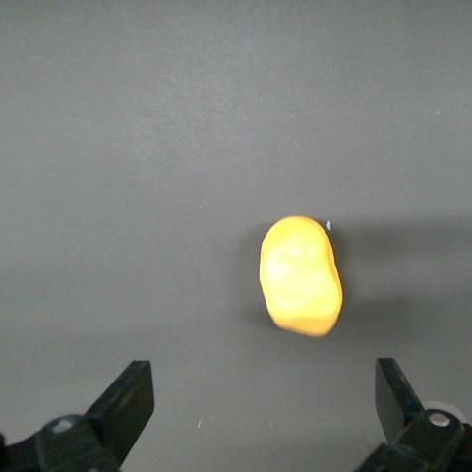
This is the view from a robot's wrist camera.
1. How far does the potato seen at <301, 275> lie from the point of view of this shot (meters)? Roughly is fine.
~0.27 meters.
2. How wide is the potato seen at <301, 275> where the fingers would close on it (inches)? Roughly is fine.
~2 inches.
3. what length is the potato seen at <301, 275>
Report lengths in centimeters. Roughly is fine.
~9 centimeters.
